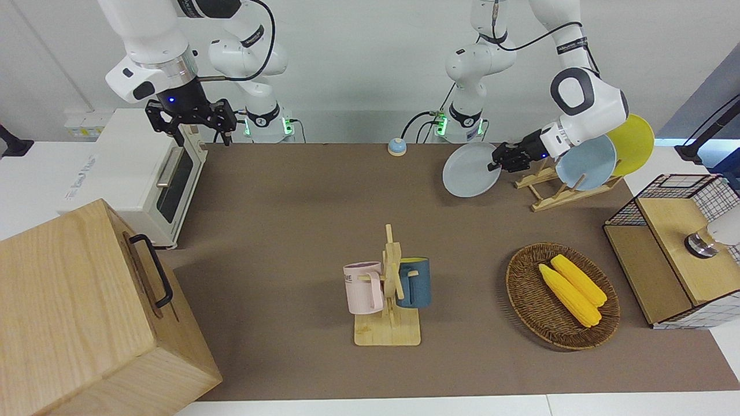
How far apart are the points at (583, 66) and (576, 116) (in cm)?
17.0
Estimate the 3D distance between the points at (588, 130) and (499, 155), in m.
0.212
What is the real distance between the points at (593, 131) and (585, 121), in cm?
3.0
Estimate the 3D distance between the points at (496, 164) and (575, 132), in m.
0.213
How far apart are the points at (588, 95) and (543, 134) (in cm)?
12.3
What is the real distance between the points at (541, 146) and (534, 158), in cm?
4.0
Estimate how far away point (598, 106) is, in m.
0.811
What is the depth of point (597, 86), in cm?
81.1
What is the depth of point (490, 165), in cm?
102.4
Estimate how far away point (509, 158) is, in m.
0.981
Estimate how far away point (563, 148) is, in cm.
87.3
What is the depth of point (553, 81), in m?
0.860
